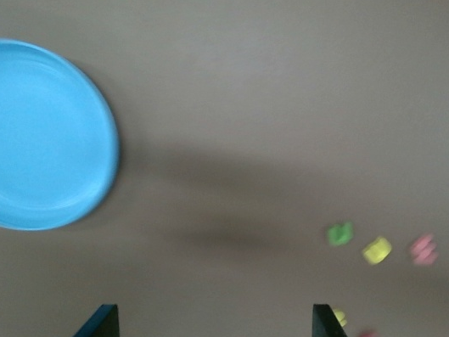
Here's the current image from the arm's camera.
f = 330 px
Compared with the fingertips, the blue plate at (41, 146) sits off to the side by 207 millimetres left.
Moving straight along its axis, the tool tip reaches the level of the blue plate after 206 millimetres.
To line the gripper up with the blue plate in its own frame, it must move 89 millimetres up.
